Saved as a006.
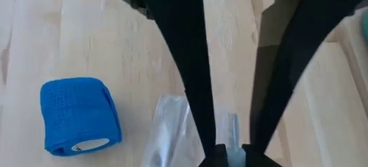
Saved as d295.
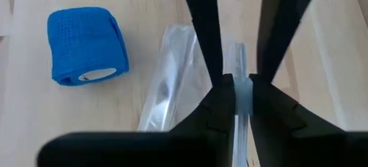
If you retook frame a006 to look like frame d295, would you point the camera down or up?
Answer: Down
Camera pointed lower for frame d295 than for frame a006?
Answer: Yes
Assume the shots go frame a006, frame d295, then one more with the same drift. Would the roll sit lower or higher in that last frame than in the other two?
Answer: Higher
